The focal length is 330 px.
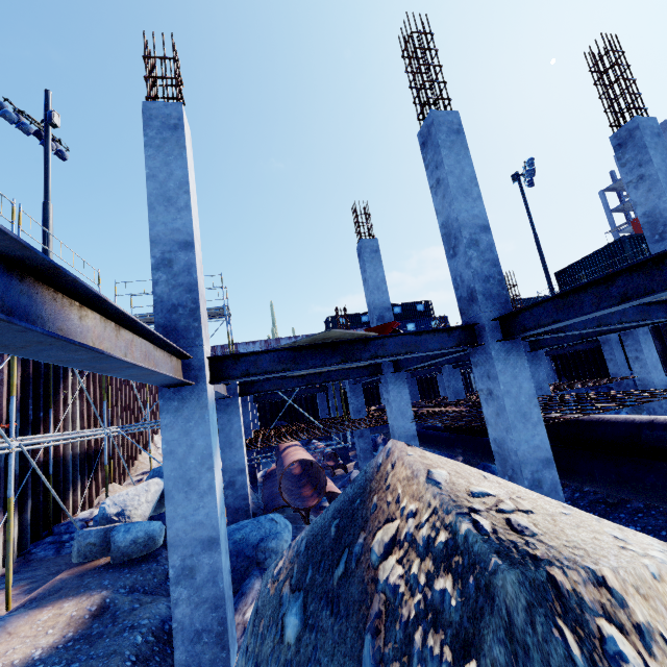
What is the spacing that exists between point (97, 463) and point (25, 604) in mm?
7799

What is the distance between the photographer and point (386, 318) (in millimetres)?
10648

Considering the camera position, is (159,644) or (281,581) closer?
(281,581)

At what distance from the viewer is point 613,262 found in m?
21.1

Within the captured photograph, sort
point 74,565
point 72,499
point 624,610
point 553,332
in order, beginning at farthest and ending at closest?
1. point 72,499
2. point 74,565
3. point 553,332
4. point 624,610

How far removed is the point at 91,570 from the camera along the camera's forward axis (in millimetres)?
6797

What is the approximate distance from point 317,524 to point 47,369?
1220 centimetres

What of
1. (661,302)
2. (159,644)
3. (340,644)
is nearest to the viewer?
(340,644)

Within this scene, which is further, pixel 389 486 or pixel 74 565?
pixel 74 565

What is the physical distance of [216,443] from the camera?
469cm

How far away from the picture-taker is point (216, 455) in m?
4.57

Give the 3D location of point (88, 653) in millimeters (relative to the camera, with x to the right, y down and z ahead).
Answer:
(-3073, 4013, 4176)

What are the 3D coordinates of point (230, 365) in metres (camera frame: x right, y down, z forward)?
(-1.51, 0.47, 4.89)

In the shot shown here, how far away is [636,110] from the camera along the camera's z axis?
7547mm

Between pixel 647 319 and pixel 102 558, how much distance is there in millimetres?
12479

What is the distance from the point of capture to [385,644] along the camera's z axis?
5.15 ft

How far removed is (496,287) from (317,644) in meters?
5.42

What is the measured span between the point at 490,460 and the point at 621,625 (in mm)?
8753

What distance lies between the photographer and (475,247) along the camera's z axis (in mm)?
5820

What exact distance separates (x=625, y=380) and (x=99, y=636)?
23.2m

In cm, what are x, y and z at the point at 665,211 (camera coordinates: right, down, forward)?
(703, -259, 706)

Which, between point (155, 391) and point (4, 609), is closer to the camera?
point (4, 609)

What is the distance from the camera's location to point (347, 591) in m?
1.97
